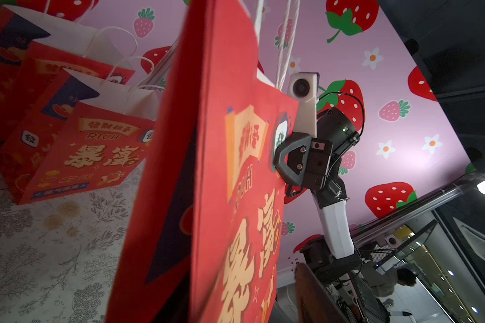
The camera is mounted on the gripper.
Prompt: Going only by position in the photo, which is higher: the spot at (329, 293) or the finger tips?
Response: the finger tips

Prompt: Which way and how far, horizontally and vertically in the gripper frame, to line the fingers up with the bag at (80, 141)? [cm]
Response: 31.9 to the left; 2.9 down

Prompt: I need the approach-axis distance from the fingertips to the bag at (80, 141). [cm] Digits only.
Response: 25.8

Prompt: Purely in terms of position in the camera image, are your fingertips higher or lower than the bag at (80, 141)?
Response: lower

